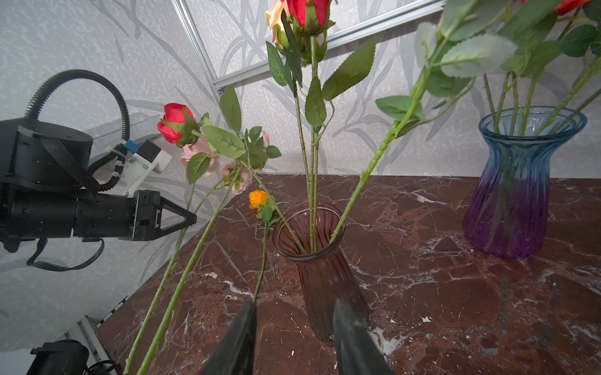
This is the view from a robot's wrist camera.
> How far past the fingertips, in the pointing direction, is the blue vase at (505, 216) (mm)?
222 millimetres
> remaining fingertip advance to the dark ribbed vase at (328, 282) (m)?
0.134 metres
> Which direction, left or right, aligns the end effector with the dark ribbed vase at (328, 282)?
Right
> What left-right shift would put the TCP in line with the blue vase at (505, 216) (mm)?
350 millimetres to the right
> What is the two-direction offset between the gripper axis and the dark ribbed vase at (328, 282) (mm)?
50 millimetres to the right and 139 millimetres down
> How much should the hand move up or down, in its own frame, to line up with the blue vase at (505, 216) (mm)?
104 millimetres down
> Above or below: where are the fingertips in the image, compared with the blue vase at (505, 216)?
Below
